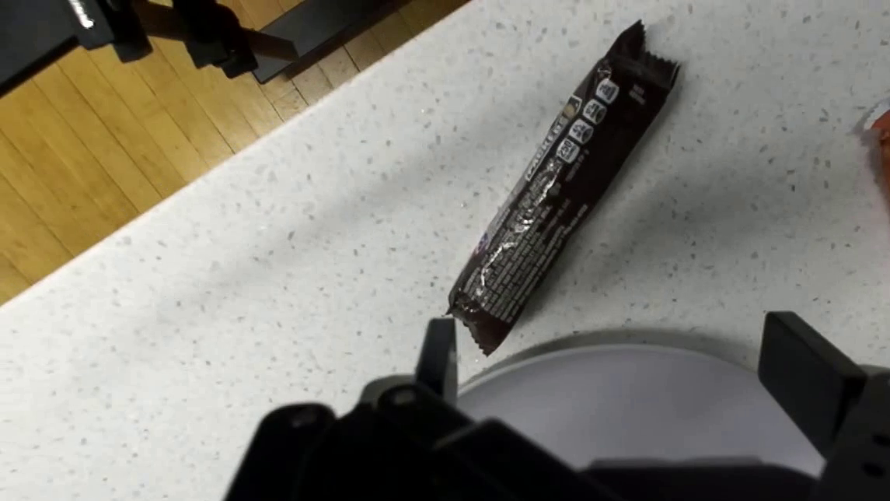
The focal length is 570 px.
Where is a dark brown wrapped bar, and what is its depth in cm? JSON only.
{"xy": [564, 187], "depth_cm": 21.8}
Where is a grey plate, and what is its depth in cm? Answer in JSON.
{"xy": [637, 397], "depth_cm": 27.0}
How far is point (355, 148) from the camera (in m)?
0.239
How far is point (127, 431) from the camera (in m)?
0.282
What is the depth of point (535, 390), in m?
0.271
